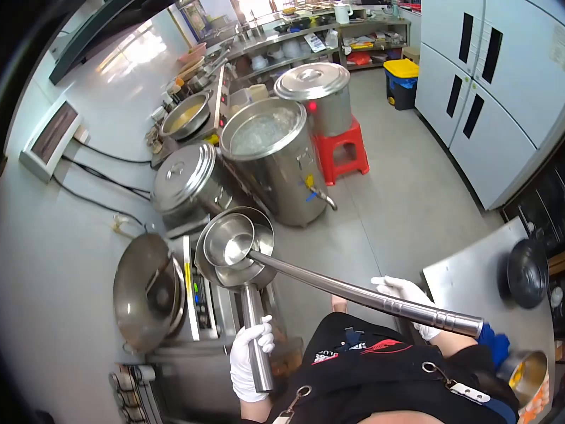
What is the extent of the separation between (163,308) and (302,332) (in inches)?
33.74

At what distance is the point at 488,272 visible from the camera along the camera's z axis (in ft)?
1.42

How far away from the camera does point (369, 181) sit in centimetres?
156.5

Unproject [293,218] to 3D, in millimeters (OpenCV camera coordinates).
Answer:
(73, 41, 1457)

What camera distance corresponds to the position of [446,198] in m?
1.27

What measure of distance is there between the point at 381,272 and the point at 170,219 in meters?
1.27

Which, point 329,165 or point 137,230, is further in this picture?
point 329,165

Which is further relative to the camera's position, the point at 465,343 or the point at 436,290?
the point at 436,290

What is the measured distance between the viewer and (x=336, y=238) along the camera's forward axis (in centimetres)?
145.9

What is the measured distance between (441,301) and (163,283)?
100.4cm

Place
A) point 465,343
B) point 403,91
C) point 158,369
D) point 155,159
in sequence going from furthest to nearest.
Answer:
point 403,91, point 155,159, point 158,369, point 465,343

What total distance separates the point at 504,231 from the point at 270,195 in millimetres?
1190

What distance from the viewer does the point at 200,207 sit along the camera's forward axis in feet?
3.36

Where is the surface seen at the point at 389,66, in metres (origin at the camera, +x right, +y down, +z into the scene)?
(0.922, -1.362, 1.479)

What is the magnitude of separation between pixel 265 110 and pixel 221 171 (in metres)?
0.41

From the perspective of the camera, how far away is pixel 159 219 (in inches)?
38.83

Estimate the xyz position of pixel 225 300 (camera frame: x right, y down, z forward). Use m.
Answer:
(-0.250, 0.369, 0.852)

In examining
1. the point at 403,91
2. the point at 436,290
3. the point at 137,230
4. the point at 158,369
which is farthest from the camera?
the point at 403,91

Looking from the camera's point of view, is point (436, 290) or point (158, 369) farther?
point (158, 369)

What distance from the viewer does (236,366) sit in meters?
0.31

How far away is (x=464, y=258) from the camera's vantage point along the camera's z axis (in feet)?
1.63

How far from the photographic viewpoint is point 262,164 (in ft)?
3.59

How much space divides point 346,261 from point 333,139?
32.31 inches
